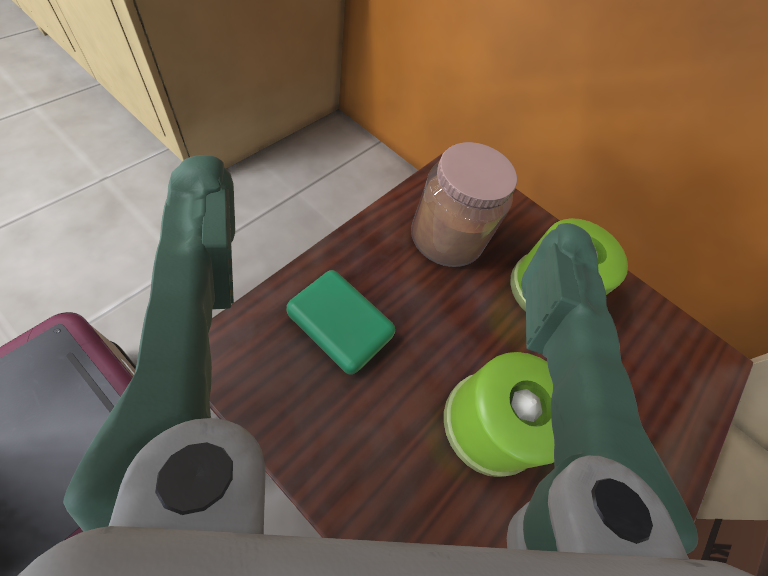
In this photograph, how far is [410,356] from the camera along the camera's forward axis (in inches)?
21.29

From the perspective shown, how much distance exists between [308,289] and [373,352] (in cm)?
12.1

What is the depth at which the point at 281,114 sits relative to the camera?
1295 millimetres

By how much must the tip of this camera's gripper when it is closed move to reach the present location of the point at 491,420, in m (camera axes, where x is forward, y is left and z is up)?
(0.265, -0.106, -0.154)

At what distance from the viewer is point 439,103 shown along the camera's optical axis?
1170 millimetres

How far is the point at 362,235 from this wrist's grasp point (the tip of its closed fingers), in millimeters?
500

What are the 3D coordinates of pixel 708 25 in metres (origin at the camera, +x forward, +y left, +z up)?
(0.688, -0.565, 0.457)

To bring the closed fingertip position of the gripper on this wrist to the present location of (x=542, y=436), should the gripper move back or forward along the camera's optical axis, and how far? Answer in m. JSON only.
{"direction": "forward", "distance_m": 0.264}

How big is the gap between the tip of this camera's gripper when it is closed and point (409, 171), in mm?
1320

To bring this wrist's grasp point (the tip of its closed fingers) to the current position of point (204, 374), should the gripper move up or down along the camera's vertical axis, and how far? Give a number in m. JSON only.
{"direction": "down", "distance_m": 0.036}

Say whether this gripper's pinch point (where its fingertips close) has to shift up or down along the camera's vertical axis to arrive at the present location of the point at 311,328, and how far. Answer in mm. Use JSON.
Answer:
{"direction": "down", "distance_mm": 72}

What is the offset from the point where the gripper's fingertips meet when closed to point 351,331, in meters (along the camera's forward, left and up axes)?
(0.374, 0.044, -0.076)

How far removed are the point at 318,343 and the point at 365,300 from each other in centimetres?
8.5

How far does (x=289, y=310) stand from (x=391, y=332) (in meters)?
0.136

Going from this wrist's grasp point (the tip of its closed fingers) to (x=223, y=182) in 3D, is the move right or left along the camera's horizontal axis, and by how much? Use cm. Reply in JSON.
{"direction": "left", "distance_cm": 4.8}

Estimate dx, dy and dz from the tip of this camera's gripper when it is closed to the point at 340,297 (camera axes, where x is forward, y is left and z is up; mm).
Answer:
(395, 61, -33)

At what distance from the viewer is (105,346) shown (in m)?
0.730

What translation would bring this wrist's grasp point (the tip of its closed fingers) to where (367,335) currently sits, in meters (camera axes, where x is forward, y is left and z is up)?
(0.374, 0.024, -0.082)

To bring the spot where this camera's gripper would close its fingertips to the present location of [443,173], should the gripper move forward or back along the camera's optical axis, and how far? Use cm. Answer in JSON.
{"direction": "forward", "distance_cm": 37.6}

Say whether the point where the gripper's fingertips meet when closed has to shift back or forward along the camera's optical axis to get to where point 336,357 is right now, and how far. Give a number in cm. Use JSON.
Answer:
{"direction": "forward", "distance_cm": 36.1}
